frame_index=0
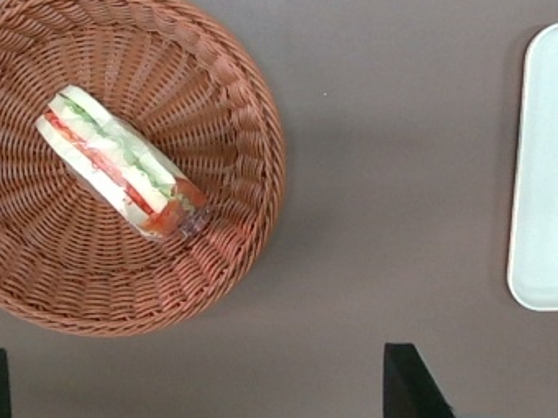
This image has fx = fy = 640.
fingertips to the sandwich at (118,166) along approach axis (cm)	29.7
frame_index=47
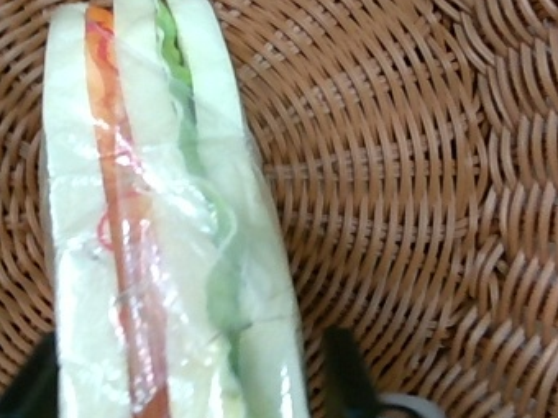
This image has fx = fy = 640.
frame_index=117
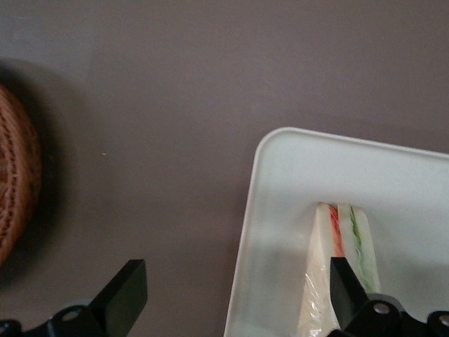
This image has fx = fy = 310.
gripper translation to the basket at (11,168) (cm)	left: 22.5; up: 1.0; forward: 13.9
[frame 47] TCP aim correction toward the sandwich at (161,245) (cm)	left: 0.4; up: 3.2
